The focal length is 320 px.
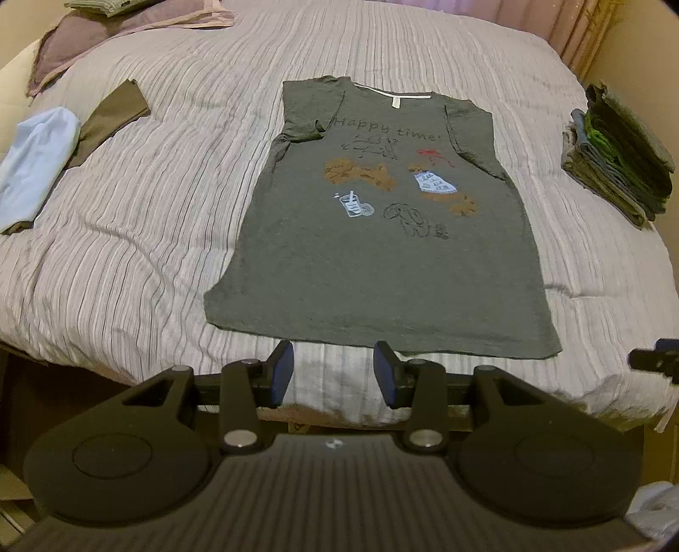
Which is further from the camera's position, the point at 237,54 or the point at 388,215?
the point at 237,54

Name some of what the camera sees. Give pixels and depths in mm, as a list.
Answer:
- flat grey printed tee (382,238): 440 mm
- bed (127,263): 388 mm
- grey T-shirt (382,263): 422 mm

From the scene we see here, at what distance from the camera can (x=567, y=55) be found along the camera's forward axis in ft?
4.078

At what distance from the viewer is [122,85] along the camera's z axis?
1.594 ft

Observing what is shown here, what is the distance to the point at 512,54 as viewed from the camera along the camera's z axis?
0.787 m

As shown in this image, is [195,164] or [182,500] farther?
[195,164]

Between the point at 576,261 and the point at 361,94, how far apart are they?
0.550 meters

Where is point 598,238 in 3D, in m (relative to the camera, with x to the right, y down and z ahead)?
(0.532, -0.083, 0.486)

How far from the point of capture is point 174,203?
44.2cm

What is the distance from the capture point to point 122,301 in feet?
1.186

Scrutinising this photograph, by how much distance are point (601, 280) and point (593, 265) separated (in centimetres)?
3.6

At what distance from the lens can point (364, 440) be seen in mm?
62

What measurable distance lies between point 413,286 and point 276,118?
420 mm

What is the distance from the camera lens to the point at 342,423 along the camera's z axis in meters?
0.349

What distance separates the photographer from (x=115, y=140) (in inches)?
19.40

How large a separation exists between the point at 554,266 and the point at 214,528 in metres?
0.567

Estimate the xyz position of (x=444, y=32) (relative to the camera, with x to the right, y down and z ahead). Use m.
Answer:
(0.367, -0.868, 0.818)
